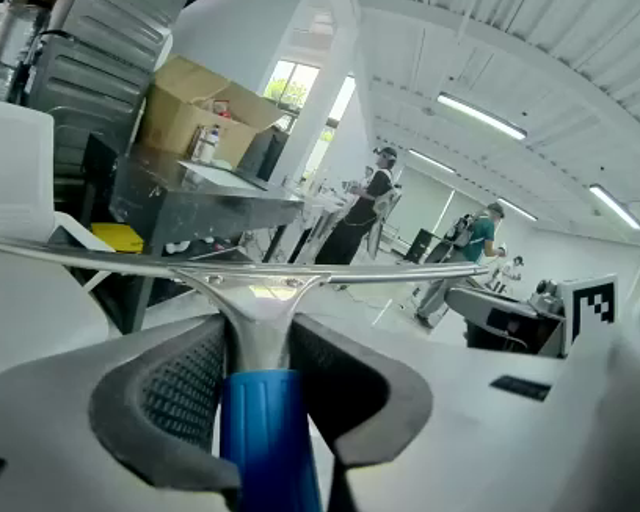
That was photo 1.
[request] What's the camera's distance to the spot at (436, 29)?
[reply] 1.77 metres.
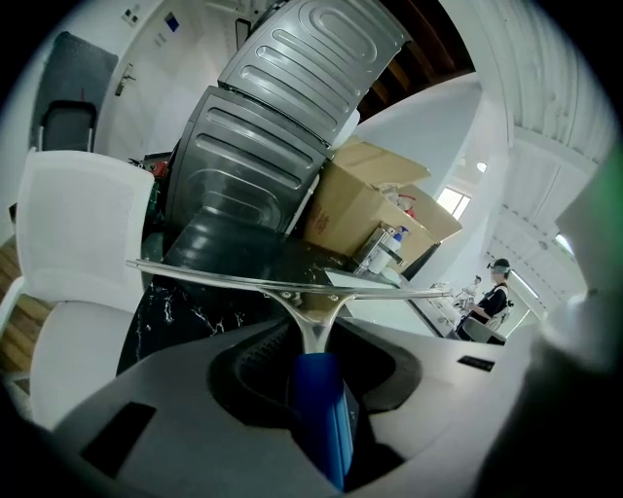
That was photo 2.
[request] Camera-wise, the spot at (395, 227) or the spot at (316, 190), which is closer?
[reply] The spot at (395, 227).
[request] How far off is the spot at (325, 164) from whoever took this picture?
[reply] 0.67 metres.
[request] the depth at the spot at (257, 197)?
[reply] 0.56 metres.
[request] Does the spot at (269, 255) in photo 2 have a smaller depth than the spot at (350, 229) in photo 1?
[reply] Yes.
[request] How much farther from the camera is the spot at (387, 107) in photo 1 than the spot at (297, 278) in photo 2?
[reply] 4.08 metres.
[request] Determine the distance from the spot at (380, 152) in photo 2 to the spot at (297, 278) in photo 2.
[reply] 0.70 metres.
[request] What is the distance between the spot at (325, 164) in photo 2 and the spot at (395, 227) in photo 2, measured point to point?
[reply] 0.45 metres.
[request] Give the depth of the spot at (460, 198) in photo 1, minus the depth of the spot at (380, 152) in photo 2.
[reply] 4.88 metres.
